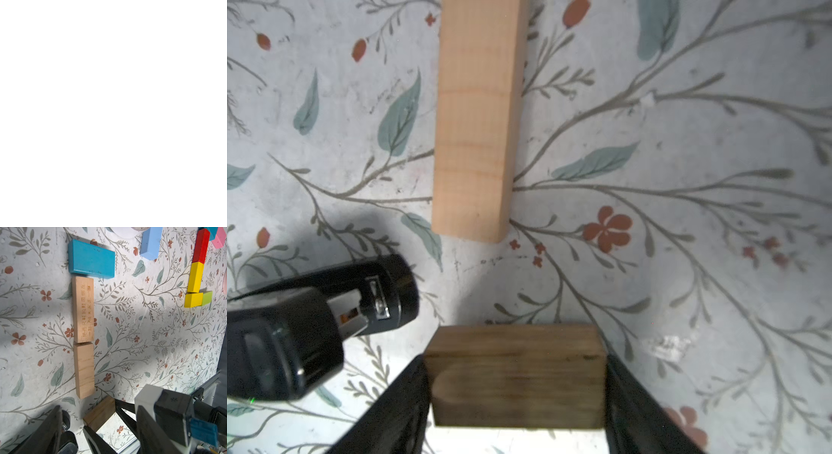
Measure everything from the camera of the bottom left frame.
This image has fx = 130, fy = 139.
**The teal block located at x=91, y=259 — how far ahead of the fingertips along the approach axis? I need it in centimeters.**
about 11.0 centimeters

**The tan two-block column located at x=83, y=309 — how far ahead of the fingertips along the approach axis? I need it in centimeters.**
about 9.4 centimeters

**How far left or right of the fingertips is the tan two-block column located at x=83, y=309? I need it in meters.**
left by 0.019 meters

